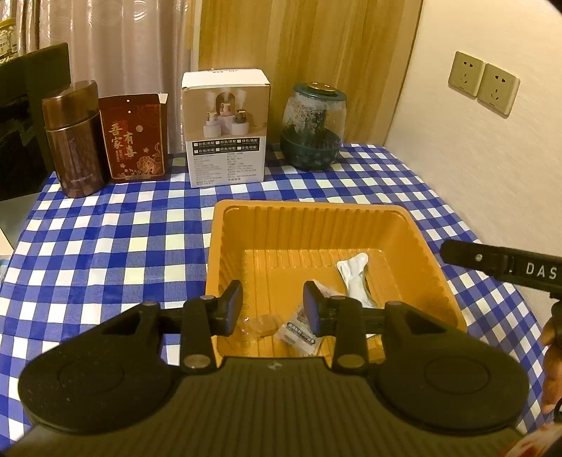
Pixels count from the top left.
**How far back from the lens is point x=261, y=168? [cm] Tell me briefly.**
Somewhere near 45.0 cm.

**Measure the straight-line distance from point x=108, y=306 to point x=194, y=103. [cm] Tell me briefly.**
29.6 cm

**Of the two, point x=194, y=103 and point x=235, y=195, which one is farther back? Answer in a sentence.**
Point x=235, y=195 lies farther out.

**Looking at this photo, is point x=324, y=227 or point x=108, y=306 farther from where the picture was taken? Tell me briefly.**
Probably point x=324, y=227.

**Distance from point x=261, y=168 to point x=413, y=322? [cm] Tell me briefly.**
39.9 cm

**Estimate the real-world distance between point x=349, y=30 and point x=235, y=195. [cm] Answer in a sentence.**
They're about 42.7 cm apart.

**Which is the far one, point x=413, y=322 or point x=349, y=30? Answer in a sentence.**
My answer is point x=349, y=30.

